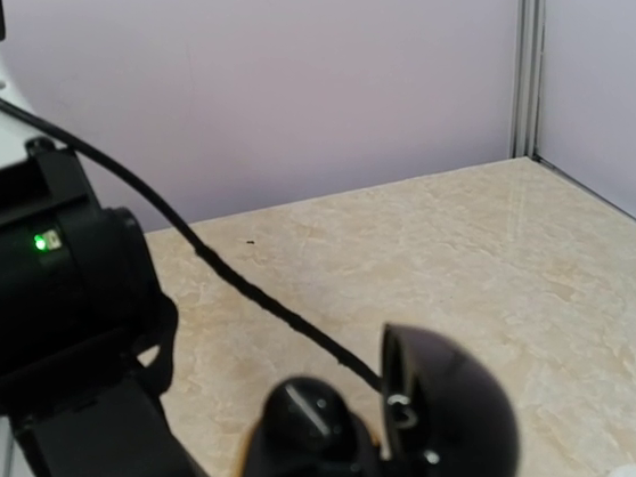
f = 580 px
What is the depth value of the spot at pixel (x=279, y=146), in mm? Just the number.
836
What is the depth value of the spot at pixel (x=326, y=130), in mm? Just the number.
849
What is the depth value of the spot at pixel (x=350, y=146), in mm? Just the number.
874
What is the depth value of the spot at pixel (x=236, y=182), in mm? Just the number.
840
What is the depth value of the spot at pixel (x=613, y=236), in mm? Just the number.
685
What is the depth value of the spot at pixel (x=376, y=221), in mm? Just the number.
758
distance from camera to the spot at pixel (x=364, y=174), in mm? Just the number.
902
